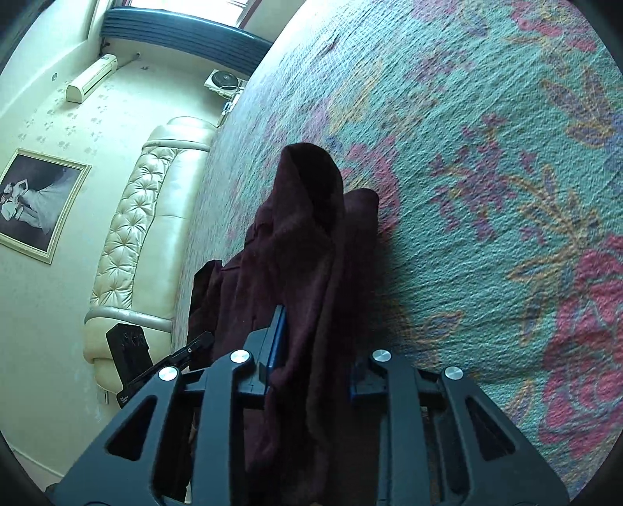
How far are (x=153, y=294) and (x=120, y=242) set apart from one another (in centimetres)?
41.7

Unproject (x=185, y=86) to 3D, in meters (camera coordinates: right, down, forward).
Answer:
(-1.394, -1.847, 1.936)

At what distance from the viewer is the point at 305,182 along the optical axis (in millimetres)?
121

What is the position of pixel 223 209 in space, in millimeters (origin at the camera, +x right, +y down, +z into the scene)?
(-191, -94, 501)

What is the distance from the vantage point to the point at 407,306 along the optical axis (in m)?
0.104

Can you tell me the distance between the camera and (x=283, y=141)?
28.2cm

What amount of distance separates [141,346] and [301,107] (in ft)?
1.343

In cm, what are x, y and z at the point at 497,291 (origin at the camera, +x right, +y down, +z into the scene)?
(7.1, 1.5, 7.0)

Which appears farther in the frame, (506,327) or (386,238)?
(386,238)

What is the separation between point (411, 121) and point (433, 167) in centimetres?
3.9

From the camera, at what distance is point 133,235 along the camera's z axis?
115.9 cm

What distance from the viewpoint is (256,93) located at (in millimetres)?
626

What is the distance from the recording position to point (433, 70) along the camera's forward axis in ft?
0.343

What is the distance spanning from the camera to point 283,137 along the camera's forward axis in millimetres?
288

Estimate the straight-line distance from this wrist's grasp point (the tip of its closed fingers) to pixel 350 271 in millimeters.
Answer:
35

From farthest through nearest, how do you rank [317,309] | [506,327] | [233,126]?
[233,126] → [317,309] → [506,327]

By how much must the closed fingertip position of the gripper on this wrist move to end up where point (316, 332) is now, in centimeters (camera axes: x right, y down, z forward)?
(0.2, -0.1, -2.8)

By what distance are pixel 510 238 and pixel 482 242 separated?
0.013 m

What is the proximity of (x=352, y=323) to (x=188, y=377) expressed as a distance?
0.076 metres

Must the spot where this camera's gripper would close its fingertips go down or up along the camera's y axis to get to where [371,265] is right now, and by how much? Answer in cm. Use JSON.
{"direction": "up", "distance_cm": 2.9}

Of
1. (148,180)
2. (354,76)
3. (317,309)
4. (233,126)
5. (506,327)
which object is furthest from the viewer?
(148,180)

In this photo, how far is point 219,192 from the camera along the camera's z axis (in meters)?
0.630

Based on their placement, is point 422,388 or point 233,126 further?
point 233,126

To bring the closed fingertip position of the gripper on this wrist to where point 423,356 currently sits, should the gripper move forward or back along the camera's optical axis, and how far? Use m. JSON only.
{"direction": "back", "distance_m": 0.039}

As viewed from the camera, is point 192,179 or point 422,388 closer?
point 422,388

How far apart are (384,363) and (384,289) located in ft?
0.153

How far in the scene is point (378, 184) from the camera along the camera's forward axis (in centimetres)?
13.7
